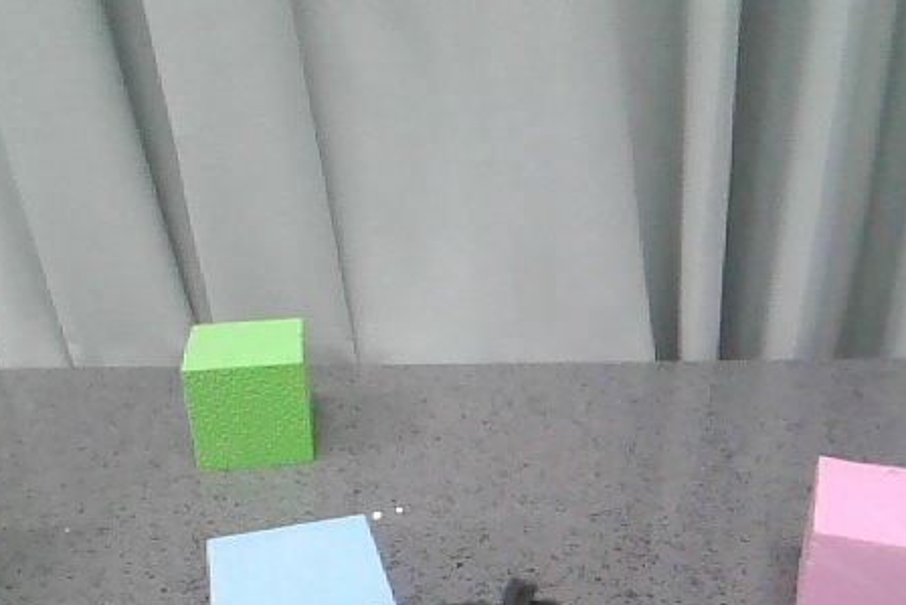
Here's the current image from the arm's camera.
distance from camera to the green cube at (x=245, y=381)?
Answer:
0.511 m.
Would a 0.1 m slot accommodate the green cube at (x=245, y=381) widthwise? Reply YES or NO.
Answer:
YES.
